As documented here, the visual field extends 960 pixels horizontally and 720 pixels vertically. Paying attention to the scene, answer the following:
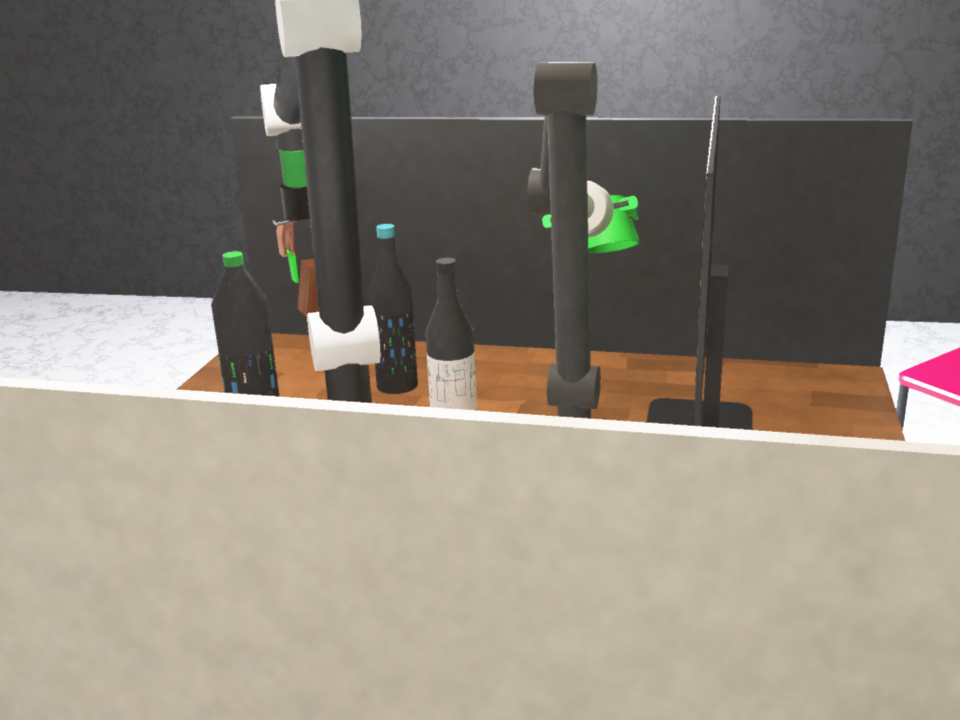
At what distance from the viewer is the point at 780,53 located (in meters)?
4.174

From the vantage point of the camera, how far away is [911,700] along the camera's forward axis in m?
1.004

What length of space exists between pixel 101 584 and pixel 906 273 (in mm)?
4030

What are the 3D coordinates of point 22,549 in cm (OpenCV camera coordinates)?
(-54.5, 22.6, 120.5)

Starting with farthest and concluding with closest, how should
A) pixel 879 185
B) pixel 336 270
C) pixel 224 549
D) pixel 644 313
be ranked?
1. pixel 644 313
2. pixel 879 185
3. pixel 336 270
4. pixel 224 549

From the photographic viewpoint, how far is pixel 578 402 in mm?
1443

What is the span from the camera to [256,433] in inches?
41.68

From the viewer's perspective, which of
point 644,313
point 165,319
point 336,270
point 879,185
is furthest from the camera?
point 165,319

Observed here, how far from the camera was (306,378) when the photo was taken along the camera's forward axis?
6.235ft

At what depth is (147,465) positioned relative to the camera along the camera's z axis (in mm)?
1110

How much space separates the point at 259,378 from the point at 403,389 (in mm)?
290

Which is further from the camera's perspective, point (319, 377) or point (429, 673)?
point (319, 377)

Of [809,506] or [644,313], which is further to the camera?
[644,313]

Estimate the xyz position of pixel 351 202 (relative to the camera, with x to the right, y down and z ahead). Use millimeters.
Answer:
(-182, -223, 1430)

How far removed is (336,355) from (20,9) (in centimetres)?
409.3

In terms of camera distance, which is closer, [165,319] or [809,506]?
[809,506]

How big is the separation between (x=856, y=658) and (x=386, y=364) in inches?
39.66

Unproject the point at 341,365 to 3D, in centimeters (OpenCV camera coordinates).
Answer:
(-21.2, 0.8, 154.9)

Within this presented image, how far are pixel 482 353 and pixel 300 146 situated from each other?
1.709 feet

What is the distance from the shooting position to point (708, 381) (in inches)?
61.72

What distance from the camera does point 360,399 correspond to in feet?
5.183

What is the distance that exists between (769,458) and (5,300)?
5.121 meters

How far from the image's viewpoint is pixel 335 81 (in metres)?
1.329
